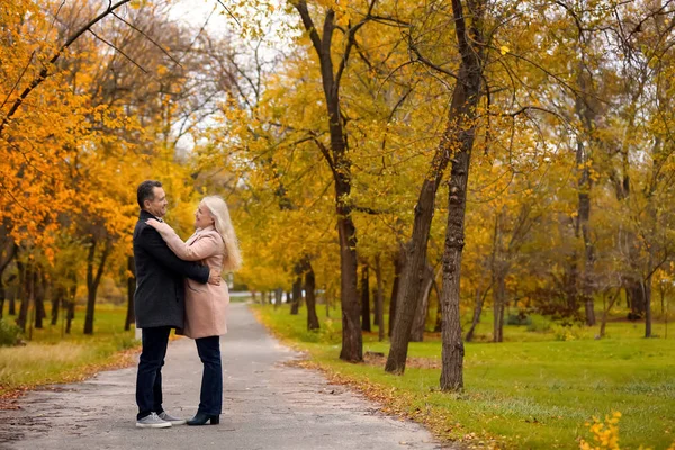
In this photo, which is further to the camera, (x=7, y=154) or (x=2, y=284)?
(x=2, y=284)

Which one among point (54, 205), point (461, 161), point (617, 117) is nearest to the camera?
point (461, 161)

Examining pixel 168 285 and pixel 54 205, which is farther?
pixel 54 205

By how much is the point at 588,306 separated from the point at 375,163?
3105cm

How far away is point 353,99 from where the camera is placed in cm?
2020

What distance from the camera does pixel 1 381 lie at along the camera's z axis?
11.6 meters

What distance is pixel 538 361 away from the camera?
25328mm

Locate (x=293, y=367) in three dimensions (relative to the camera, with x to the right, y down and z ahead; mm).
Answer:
(-899, 2879, 17594)

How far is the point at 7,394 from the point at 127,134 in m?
16.5

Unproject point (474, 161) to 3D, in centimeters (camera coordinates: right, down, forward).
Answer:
(211, -98, 1343)

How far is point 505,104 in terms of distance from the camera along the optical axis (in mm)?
15344

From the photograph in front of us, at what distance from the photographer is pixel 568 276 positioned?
4581 centimetres

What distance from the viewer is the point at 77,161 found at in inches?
950

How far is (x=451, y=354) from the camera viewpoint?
1222 cm

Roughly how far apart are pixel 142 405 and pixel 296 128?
13788 millimetres

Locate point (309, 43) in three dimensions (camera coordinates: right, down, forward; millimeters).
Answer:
(-749, -4939, 23641)

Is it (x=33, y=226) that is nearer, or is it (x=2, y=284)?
(x=33, y=226)

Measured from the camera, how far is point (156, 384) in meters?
7.67

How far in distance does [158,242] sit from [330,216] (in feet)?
52.5

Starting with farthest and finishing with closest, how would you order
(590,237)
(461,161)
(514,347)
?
(590,237)
(514,347)
(461,161)

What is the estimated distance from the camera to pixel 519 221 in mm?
34594

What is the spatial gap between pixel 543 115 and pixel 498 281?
16.1 metres

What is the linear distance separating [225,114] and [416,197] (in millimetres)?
5294
